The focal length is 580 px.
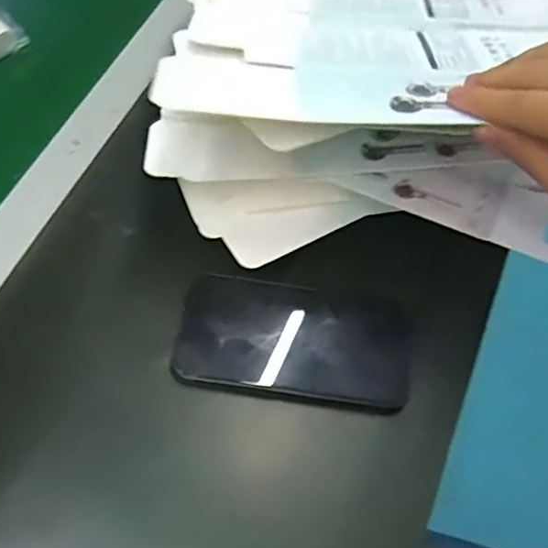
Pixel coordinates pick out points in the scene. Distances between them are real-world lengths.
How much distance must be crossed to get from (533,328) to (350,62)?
0.379 metres

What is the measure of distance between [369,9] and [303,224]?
148mm

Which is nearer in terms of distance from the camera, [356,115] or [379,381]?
[356,115]

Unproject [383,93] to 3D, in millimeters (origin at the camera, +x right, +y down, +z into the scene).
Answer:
(58, -96, 313)

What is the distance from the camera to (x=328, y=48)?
347 millimetres

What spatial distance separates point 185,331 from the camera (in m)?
0.369

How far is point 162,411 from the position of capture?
0.361m

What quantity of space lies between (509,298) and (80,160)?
43.3 centimetres

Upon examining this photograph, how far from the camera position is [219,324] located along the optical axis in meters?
0.372

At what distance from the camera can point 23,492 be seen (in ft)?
1.083

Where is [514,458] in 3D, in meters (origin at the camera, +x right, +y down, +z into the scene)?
(0.269, 0.207, 0.654)

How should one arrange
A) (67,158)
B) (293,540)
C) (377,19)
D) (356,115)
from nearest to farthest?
(356,115) → (293,540) → (377,19) → (67,158)

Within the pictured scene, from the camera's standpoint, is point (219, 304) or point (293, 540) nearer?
point (293, 540)

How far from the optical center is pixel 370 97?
0.313 metres

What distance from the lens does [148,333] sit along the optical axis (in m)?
0.381

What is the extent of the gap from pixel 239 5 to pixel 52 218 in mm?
193

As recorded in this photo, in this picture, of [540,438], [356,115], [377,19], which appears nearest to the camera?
[356,115]

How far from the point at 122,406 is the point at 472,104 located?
0.869 feet

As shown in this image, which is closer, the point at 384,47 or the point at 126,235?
the point at 384,47

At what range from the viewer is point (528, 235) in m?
0.351

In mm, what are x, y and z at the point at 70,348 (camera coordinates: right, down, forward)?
(-132, 48, 374)

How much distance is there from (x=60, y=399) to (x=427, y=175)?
27.3 centimetres

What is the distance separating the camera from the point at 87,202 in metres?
0.407
